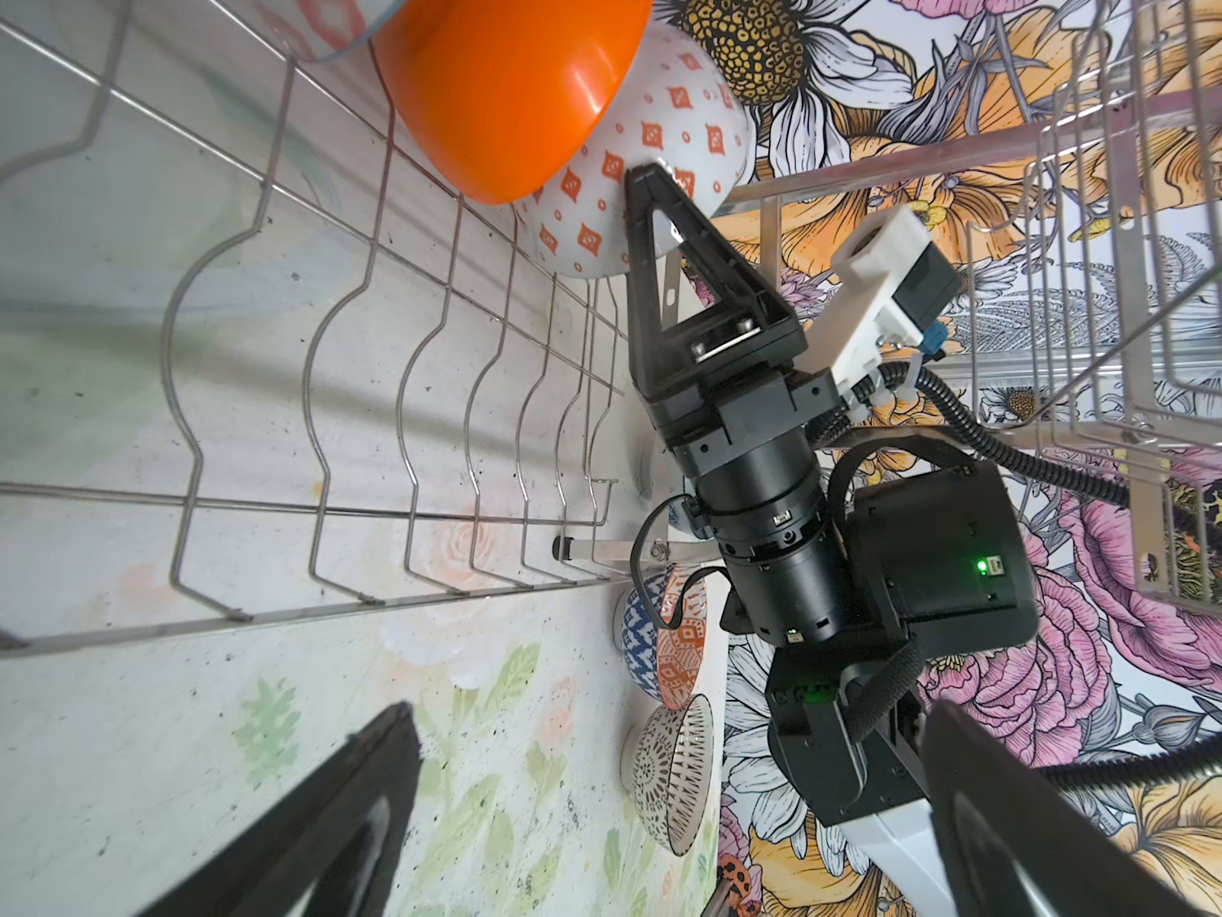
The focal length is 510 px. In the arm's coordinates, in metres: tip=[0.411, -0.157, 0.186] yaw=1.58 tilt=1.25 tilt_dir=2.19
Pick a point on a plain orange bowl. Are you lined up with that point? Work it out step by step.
Plain orange bowl: at (505, 74)
Spot straight below the gripper: (144, 646)
Gap right in the picture ≈ 0.018 m
Gap up in the picture ≈ 0.155 m
Picture right, in the arm's axes = (cos(yaw), sin(yaw)) = (cos(1.58), sin(1.58)) = (-0.009, 1.000)
Picture up, in the arm's axes = (-sin(yaw), cos(yaw)) = (-1.000, -0.009)
Move = gap right * picture right + gap up * picture up = 0.018 * (-0.009, 1.000) + 0.155 * (-1.000, -0.009) = (-0.155, 0.017) m
Goal = tip + move = (0.411, -0.157) + (-0.155, 0.017) = (0.256, -0.140) m
Length of the move = sqrt((-0.155)^2 + 0.017^2) = 0.156 m
Lined up (within 0.02 m)? 0.156 >= 0.02, so no
